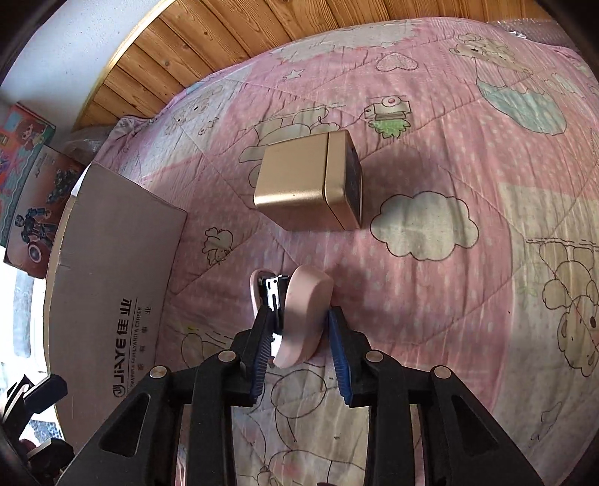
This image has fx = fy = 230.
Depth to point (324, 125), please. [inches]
7.0 in
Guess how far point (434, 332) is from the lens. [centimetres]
10.3 cm
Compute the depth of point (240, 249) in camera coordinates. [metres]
0.176 m
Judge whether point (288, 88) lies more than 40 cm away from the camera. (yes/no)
no
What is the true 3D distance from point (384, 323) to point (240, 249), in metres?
0.118 m
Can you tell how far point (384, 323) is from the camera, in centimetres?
11.7 cm
